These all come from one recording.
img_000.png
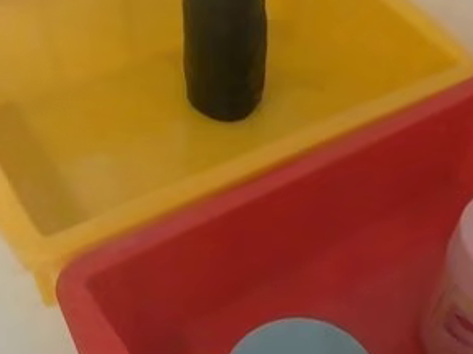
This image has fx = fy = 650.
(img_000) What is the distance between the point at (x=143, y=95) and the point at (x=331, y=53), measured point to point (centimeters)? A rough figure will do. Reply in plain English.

Taking depth into account, the point at (x=143, y=95) and the point at (x=331, y=53) are 12 cm apart.

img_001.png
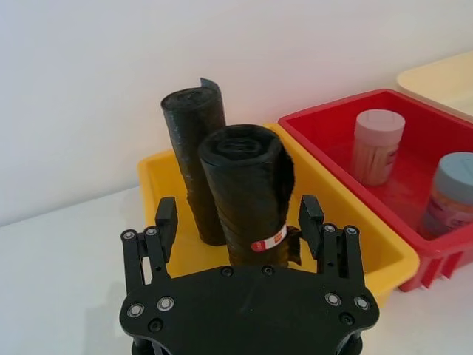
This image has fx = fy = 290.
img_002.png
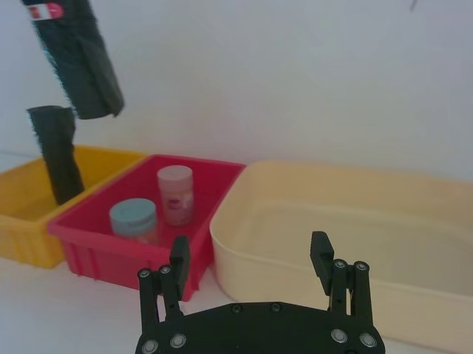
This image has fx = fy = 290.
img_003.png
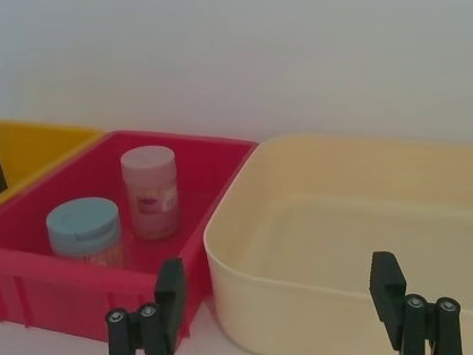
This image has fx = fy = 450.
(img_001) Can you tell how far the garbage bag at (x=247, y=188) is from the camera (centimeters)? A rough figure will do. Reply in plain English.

The depth of the garbage bag at (x=247, y=188) is 16 cm.

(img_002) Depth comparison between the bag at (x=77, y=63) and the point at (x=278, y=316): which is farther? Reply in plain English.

Seen from the camera, of the bag at (x=77, y=63) and the point at (x=278, y=316) the further one is the bag at (x=77, y=63).

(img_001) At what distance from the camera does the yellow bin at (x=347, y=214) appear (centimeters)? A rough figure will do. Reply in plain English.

The yellow bin at (x=347, y=214) is at a depth of 25 cm.

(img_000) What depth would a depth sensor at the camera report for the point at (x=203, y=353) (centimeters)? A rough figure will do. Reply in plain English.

Seen from the camera, the point at (x=203, y=353) lies at a depth of 29 cm.

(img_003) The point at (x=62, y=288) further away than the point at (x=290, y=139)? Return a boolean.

false

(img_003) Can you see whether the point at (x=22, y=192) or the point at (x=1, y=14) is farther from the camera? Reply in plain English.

Depth comparison of the point at (x=22, y=192) and the point at (x=1, y=14): the farther is the point at (x=1, y=14).

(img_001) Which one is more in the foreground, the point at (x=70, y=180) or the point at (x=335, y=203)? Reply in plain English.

Of the point at (x=70, y=180) and the point at (x=335, y=203), the camera is closer to the point at (x=335, y=203).

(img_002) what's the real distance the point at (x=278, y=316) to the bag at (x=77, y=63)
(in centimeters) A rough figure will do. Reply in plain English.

Measured point to point, the point at (x=278, y=316) and the bag at (x=77, y=63) are 25 cm apart.

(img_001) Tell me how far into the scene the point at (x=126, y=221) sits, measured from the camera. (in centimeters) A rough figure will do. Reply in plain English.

The z-distance from the camera to the point at (x=126, y=221) is 37 cm.

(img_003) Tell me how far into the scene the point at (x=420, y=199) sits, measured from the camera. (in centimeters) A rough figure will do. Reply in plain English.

The point at (x=420, y=199) lies at roughly 45 cm from the camera.

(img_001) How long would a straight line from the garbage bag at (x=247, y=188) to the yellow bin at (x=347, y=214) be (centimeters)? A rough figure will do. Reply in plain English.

The vector from the garbage bag at (x=247, y=188) to the yellow bin at (x=347, y=214) has a length of 13 cm.

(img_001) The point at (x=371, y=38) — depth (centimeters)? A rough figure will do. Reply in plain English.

The image puts the point at (x=371, y=38) at a depth of 44 cm.

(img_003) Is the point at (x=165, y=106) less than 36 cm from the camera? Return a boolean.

false

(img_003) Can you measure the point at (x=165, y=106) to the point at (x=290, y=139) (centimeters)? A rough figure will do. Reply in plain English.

The direct distance between the point at (x=165, y=106) and the point at (x=290, y=139) works out to 17 cm.

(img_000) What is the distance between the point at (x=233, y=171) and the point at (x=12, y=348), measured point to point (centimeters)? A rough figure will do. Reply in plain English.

Going straight from the point at (x=233, y=171) to the point at (x=12, y=348) covers 13 cm.

